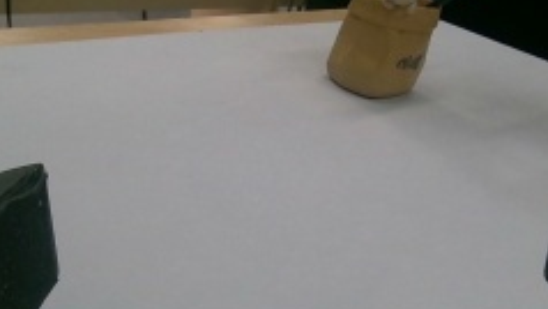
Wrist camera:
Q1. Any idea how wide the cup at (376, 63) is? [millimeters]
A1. It's about 73 millimeters across.

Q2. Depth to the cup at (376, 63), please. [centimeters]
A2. Estimated at 40.0 centimeters.

